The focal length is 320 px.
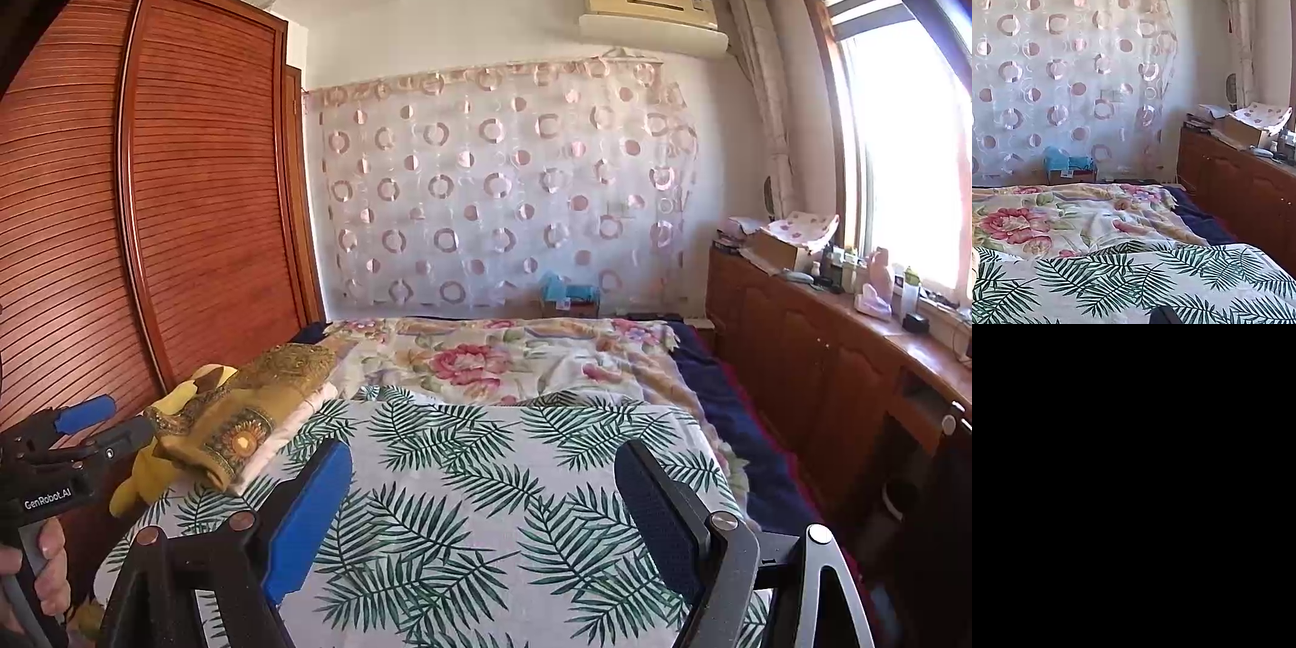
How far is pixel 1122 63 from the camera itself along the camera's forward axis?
2131 mm

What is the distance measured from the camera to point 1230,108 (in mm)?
2465

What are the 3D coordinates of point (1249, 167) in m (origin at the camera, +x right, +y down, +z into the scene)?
(0.676, 0.003, 1.769)

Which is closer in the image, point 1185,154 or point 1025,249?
point 1025,249

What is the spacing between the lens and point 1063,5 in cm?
191.2

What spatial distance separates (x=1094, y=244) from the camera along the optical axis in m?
1.026

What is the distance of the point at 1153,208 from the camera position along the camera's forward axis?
140.0 cm

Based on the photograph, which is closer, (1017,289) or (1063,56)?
(1017,289)

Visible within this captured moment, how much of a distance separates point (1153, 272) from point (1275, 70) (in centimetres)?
204.6

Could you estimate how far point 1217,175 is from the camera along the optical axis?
2045mm

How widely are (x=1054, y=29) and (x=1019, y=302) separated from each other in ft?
6.428

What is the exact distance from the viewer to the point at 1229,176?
1.940m

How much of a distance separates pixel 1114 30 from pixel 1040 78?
604 mm

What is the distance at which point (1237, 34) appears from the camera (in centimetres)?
215.5

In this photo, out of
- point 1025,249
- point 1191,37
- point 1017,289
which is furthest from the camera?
point 1191,37

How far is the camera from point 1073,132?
7.002ft

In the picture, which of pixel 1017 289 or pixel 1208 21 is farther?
pixel 1208 21

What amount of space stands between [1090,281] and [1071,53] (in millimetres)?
1887

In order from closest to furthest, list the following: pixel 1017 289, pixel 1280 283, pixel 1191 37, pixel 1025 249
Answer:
pixel 1017 289, pixel 1280 283, pixel 1025 249, pixel 1191 37

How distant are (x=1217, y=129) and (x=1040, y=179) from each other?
4.087 feet

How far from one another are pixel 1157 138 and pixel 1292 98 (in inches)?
41.11

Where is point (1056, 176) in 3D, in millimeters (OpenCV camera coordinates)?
(-483, 90, 1963)

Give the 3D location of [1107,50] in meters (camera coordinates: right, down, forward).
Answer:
(-0.140, -0.757, 2.080)
